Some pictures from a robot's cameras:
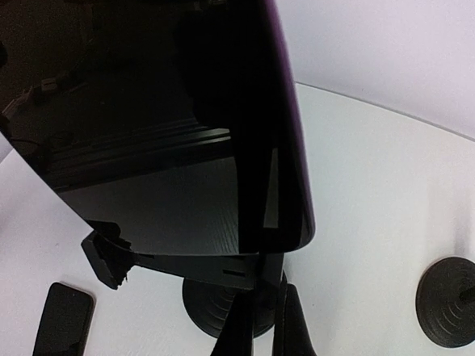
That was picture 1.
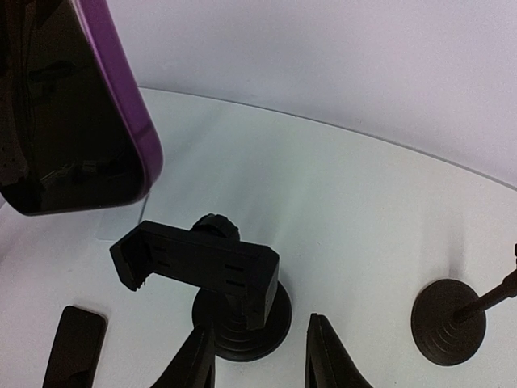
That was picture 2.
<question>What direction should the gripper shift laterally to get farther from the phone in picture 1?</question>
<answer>right</answer>
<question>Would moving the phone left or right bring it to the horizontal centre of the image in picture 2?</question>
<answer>right</answer>
